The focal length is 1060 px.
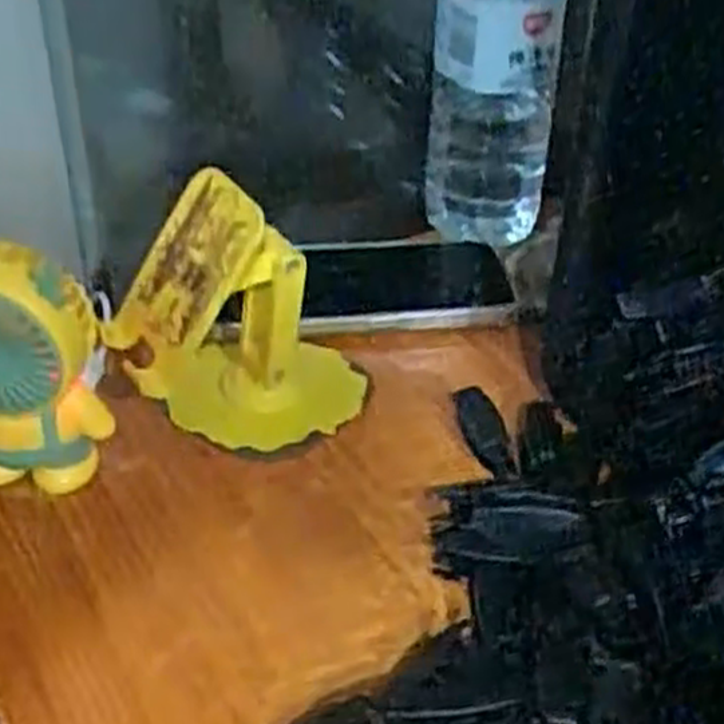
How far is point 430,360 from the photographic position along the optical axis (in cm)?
55.4

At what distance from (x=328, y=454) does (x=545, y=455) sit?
99 mm

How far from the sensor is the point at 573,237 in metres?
0.57

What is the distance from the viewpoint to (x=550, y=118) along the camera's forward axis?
620 mm

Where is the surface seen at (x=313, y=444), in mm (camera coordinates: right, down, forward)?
(-22, 38, 490)

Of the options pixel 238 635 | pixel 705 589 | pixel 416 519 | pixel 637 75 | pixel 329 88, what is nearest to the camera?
pixel 705 589

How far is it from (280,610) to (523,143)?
33.1 cm

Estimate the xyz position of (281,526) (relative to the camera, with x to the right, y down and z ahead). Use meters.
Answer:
(-0.034, 0.070, 0.452)

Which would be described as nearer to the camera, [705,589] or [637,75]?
[705,589]

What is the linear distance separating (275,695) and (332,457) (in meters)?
0.13

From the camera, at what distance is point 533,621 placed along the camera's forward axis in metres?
0.38

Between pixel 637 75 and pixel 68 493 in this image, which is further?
pixel 637 75

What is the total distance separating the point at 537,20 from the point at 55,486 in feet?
1.13

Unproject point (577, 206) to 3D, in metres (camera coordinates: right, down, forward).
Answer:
(0.121, -0.087, 0.591)

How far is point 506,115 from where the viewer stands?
23.85 inches

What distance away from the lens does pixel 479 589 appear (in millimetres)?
408

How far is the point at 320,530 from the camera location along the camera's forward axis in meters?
0.45

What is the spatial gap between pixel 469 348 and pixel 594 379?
8.9cm

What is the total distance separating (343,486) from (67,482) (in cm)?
11.6

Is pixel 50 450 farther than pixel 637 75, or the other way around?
pixel 637 75

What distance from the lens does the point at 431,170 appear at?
2.150 feet

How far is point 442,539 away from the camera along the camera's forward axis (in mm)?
437

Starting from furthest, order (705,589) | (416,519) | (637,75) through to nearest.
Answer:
(637,75), (416,519), (705,589)
